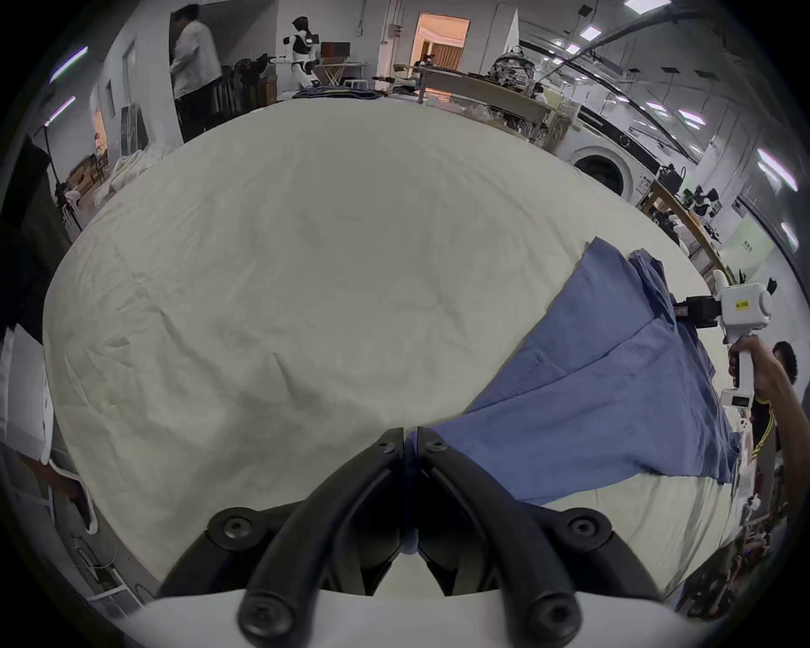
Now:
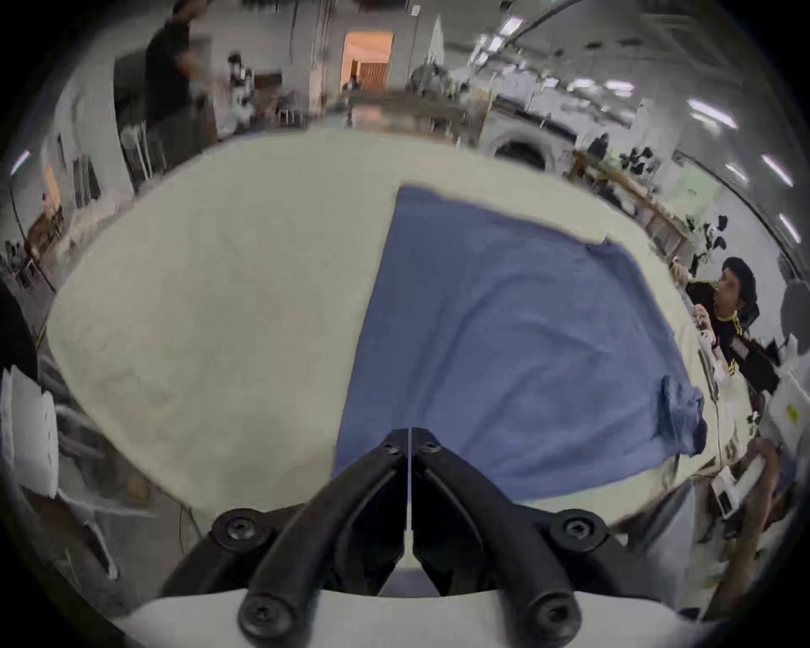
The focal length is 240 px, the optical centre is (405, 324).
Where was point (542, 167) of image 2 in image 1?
[619, 191]
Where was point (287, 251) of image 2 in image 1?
[337, 271]
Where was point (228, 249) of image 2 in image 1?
[247, 247]
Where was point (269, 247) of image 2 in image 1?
[309, 257]
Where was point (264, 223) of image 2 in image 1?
[307, 212]
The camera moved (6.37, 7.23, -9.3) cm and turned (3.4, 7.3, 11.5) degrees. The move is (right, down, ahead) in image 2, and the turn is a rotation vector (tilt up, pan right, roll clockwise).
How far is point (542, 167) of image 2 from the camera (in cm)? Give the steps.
In image 1: (619, 191)
Lens distortion: too large to triangulate
Depth ≈ 116.0 cm
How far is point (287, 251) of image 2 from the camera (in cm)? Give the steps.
In image 1: (337, 271)
Lens distortion: too large to triangulate
Depth ≈ 25.9 cm
